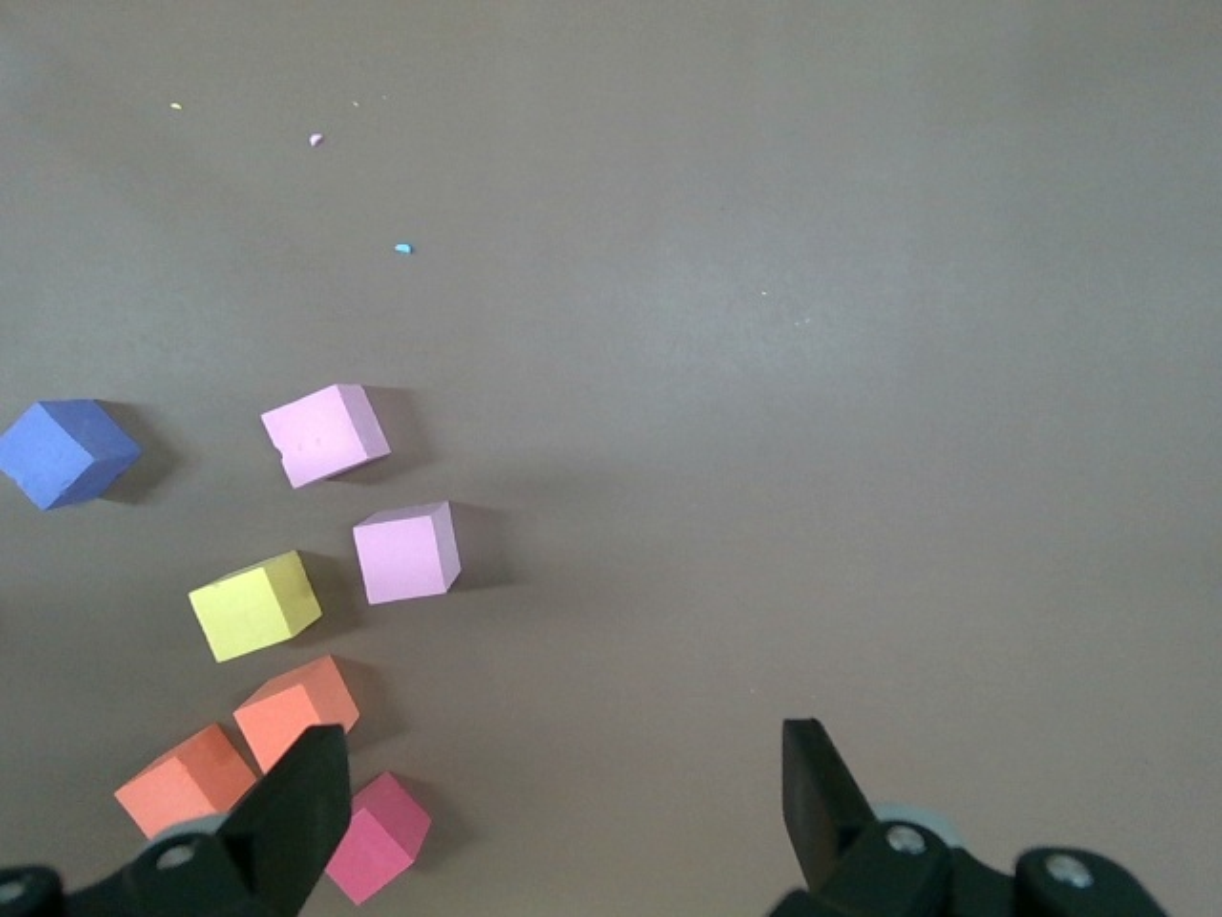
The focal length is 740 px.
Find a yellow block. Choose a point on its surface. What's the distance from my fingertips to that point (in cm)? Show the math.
Where the fingertips would meet: pixel (566, 730), depth ≈ 16.4 cm
Yellow block: pixel (260, 606), depth ≈ 55.7 cm
Ahead = object depth - fingertip depth = 55.7 - 16.4 = 39.3 cm
Right of the fingertips ≈ -25.8 cm
Down from the fingertips ≈ 5.0 cm
Total distance = sqrt(ahead^2 + right^2 + down^2) = sqrt(39.3^2 + (-25.8)^2 + 5.0^2) = 47.3 cm
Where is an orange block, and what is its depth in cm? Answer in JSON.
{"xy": [197, 782], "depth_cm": 57.1}
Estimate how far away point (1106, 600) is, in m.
0.607
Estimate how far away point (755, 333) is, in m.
0.588
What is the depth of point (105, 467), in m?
0.571
